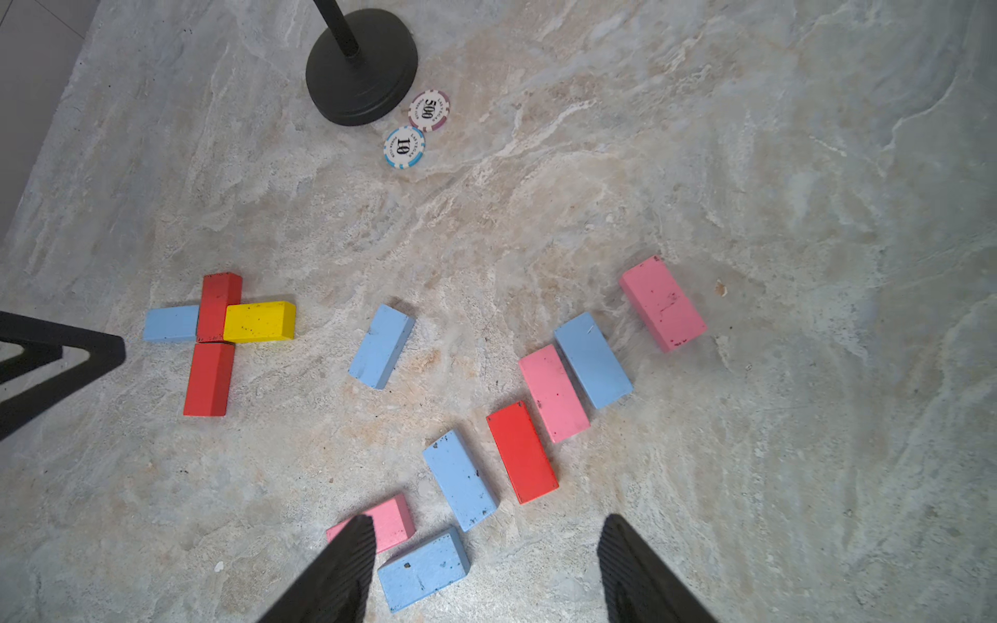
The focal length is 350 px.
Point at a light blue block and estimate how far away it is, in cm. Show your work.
Position in the image: (382, 344)
Edge pixels: (363, 338), (398, 355)
Span in pixels = sqrt((398 - 363)^2 + (355 - 338)^2) = 39 px
True span: about 3.2 cm
Depth = focal length * true span / span in pixels = 350 * 3.2 / 39 = 28.7 cm
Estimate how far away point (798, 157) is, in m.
0.257
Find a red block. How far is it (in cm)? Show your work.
Position in the image: (527, 465)
Edge pixels: (503, 460), (541, 444)
Span in pixels = sqrt((541 - 503)^2 + (460 - 444)^2) = 41 px
True span: about 2.9 cm
Depth = focal length * true span / span in pixels = 350 * 2.9 / 41 = 24.8 cm
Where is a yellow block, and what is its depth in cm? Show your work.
Position in the image: (254, 321)
Edge pixels: (224, 324), (294, 320)
Span in pixels = sqrt((294 - 224)^2 + (324 - 320)^2) = 70 px
True span: about 6.6 cm
Depth = focal length * true span / span in pixels = 350 * 6.6 / 70 = 33.0 cm
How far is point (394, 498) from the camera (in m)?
0.259
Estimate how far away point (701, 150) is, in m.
0.272
